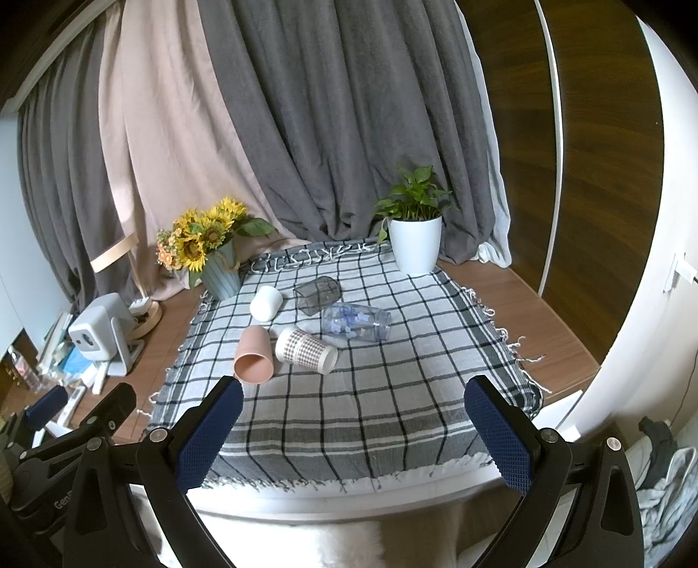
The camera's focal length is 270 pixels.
Depth order question: does the pink cup seen at (254, 356) come after pixel (369, 101) going away from the camera? Yes or no?
=> No.
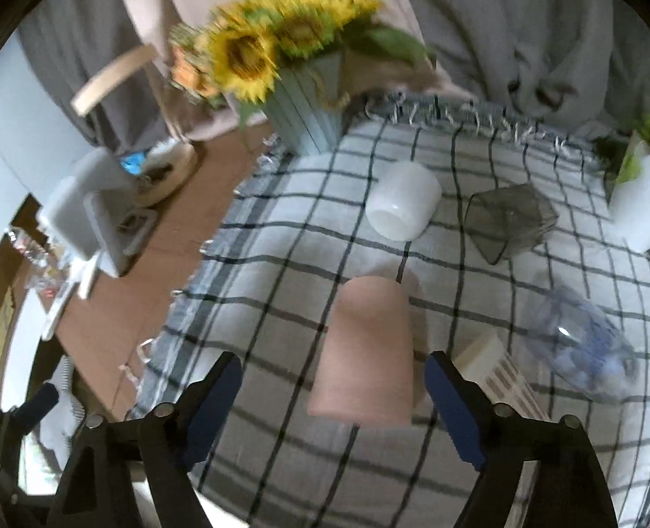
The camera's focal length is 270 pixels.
Depth order question: does the pink cup seen at (367, 353) come after pixel (318, 307) going away from the camera? Yes or no?
=> No.
